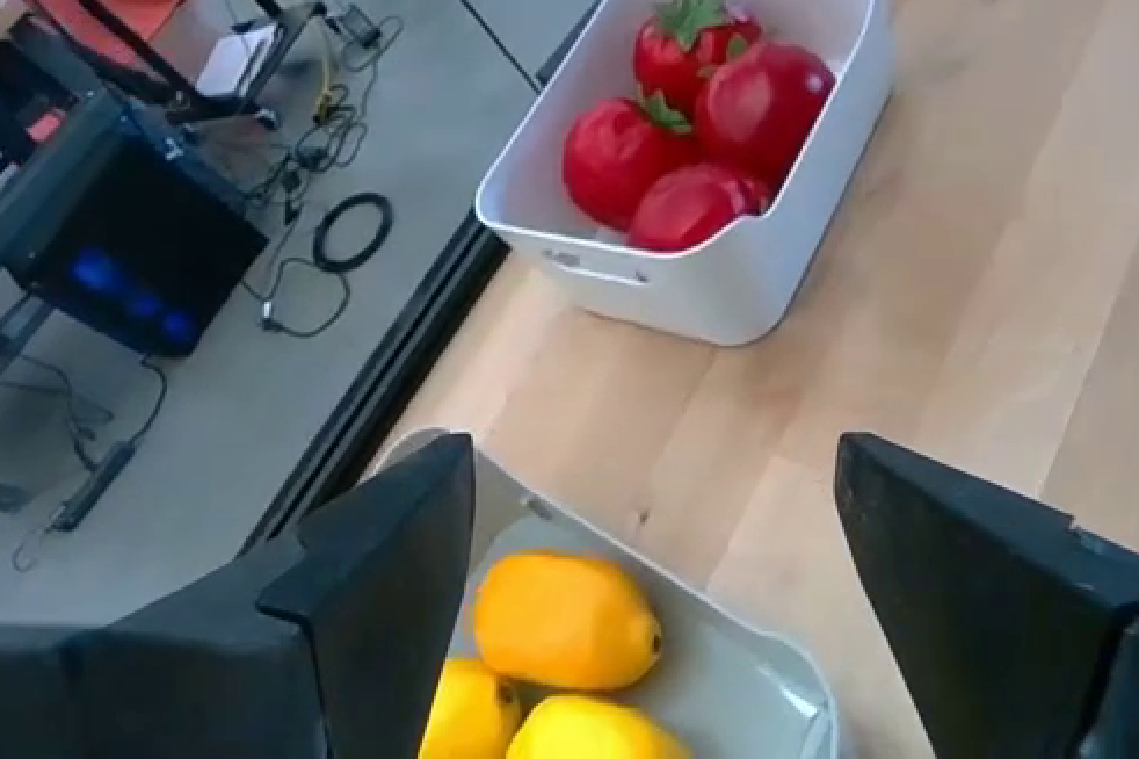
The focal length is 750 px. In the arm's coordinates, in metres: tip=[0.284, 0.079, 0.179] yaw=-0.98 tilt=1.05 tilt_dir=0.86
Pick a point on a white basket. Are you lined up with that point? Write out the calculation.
White basket: at (706, 293)
Going straight down, the gripper lands at: (859, 716)
Gap right in the image ≈ -0.021 m
Gap up in the image ≈ 0.150 m
Image right, in the arm's axes = (cos(yaw), sin(yaw)) = (cos(-0.98), sin(-0.98)) = (0.557, -0.830)
Image up, in the arm's axes = (-sin(yaw), cos(yaw)) = (0.830, 0.557)
Move = gap right · image right + gap up · image up = -0.021 · (0.557, -0.830) + 0.150 · (0.830, 0.557) = (0.113, 0.101) m
Goal = tip + move = (0.284, 0.079) + (0.113, 0.101) = (0.397, 0.180) m
Length of the move = √(0.113² + 0.101²) = 0.152 m
Lined up (within 0.02 m)? 0.152 ≥ 0.02, so no
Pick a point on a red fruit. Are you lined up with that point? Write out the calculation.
Red fruit: at (762, 98)
Going straight down, the gripper lands at: (859, 716)
Gap right in the image ≈ 0.020 m (measured in the arm's xy plane; from this camera angle, the point appears left of the landing spot)
Gap up in the image ≈ 0.236 m
Image right, in the arm's axes = (cos(yaw), sin(yaw)) = (cos(-0.98), sin(-0.98)) = (0.557, -0.830)
Image up, in the arm's axes = (-sin(yaw), cos(yaw)) = (0.830, 0.557)
Move = gap right · image right + gap up · image up = 0.020 · (0.557, -0.830) + 0.236 · (0.830, 0.557) = (0.207, 0.115) m
Goal = tip + move = (0.284, 0.079) + (0.207, 0.115) = (0.491, 0.194) m
Length of the move = √(0.207² + 0.115²) = 0.237 m
Lined up (within 0.02 m)? 0.237 ≥ 0.02, so no
